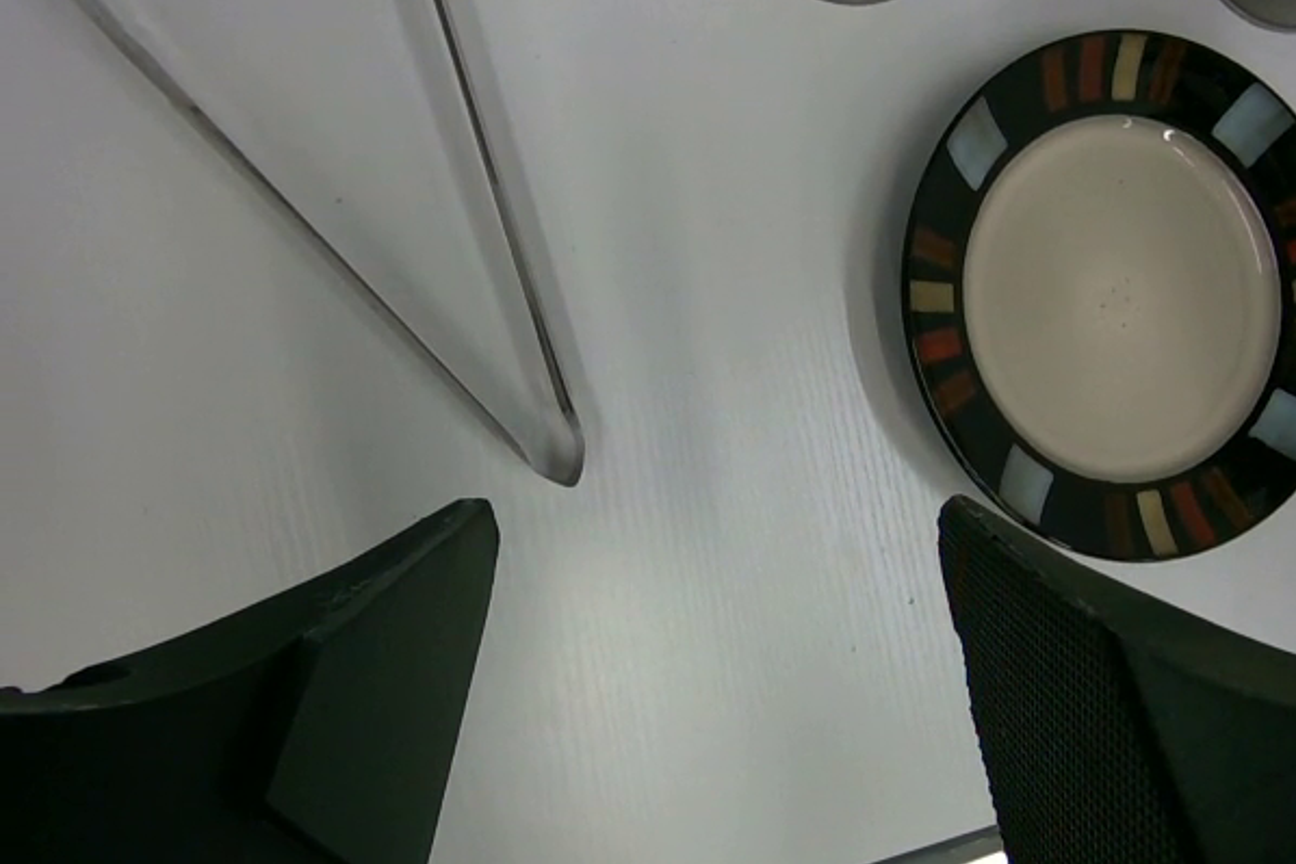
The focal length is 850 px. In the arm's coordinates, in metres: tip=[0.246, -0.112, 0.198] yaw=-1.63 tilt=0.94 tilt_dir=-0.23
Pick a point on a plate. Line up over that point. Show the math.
Plate: pixel (1134, 269)
Going straight down, the gripper lands at: (610, 483)
Error right in the picture ≈ 0.228 m
Error up in the picture ≈ 0.091 m
Picture right, in the arm's axes = (cos(yaw), sin(yaw)) = (cos(-1.63), sin(-1.63)) = (-0.059, -0.998)
Picture up, in the arm's axes = (-sin(yaw), cos(yaw)) = (0.998, -0.059)
Move = error right × picture right + error up × picture up = 0.228 × (-0.059, -0.998) + 0.091 × (0.998, -0.059) = (0.077, -0.233) m
Target = tip + move = (0.246, -0.112) + (0.077, -0.233) = (0.323, -0.345) m
Distance to move = √(0.077² + (-0.233)²) = 0.245 m
Lined up before moving (within 0.02 m)? 0.245 ≥ 0.02, so no
